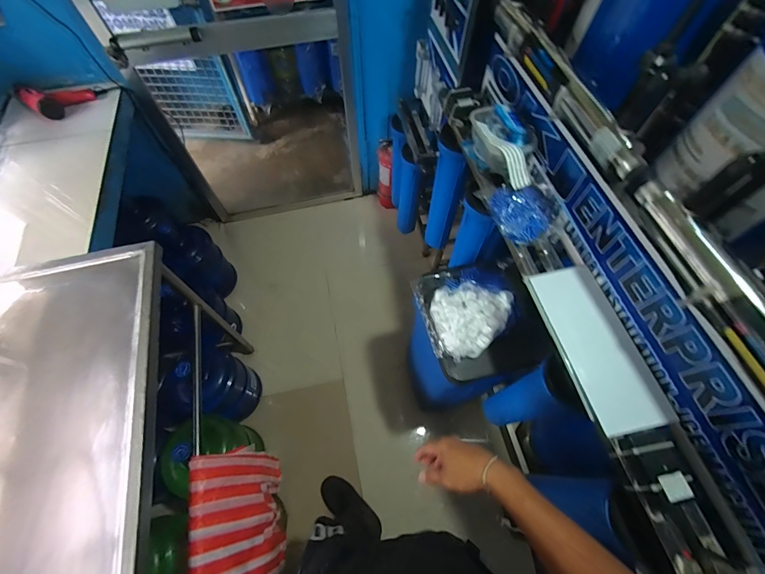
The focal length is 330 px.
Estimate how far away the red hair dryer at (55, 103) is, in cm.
121.5
